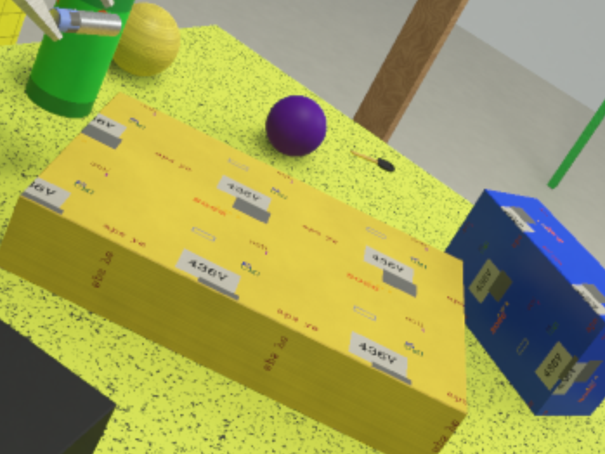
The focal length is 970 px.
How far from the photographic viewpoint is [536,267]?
0.728 metres

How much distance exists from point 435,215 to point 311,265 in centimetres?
32.3

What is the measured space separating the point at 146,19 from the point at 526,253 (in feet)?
1.262

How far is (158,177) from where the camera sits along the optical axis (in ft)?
2.104

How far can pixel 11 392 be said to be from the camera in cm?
37.2

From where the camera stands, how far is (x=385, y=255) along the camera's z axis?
0.697 meters

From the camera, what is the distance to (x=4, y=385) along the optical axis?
0.373m

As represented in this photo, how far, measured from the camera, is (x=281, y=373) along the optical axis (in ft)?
1.912

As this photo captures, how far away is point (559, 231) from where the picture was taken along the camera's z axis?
0.775 m

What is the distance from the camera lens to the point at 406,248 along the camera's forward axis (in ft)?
2.365

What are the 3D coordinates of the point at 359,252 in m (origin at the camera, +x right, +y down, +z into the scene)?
(0.040, 0.018, 0.683)

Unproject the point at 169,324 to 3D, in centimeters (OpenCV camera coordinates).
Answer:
(-8.0, 5.9, 57.8)

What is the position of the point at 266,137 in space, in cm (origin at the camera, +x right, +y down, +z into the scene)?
(-3.4, -8.4, 90.5)

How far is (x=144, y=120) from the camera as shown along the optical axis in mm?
700
